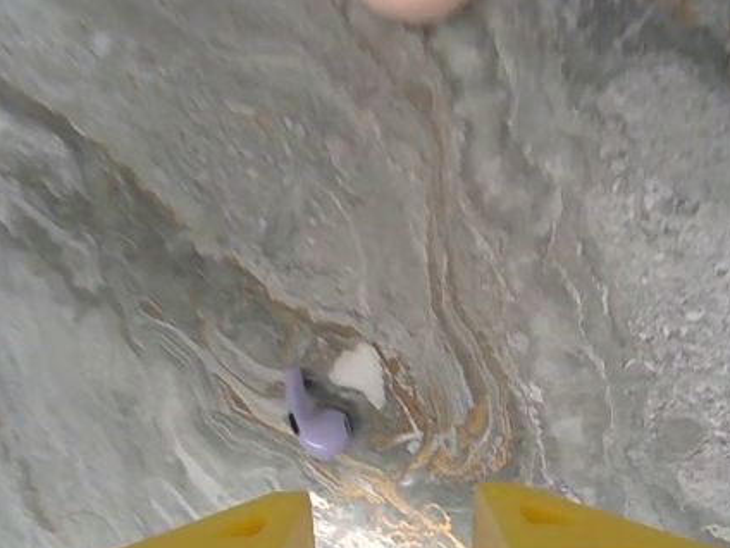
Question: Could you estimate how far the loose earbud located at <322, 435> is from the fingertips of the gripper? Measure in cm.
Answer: Around 12.6 centimetres.

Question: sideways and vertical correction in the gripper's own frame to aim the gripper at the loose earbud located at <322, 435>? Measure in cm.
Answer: Left by 2.0 centimetres; down by 7.0 centimetres.

